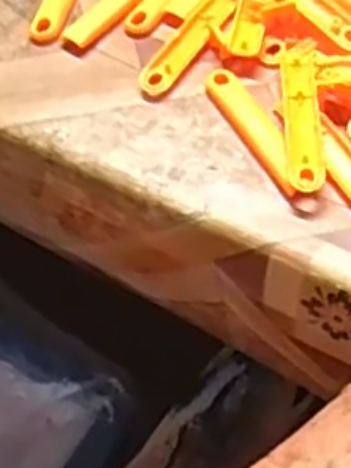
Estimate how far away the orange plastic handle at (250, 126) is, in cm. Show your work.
Endpoints: (208, 76), (297, 193)
Actual span ≈ 6.1 cm
Span in the image = sqrt((297 - 208)^2 + (193 - 76)^2) = 147 px
Focal length ≈ 890 px
Distance from the camera = focal length * actual span / span in the image = 890 * 6.1 / 147 = 36.9 cm
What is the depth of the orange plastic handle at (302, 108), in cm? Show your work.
Endpoints: (297, 43), (309, 193)
Actual span ≈ 6.2 cm
Span in the image = sqrt((309 - 297)^2 + (193 - 43)^2) = 150 px
Distance from the camera = focal length * actual span / span in the image = 890 * 6.2 / 150 = 36.8 cm
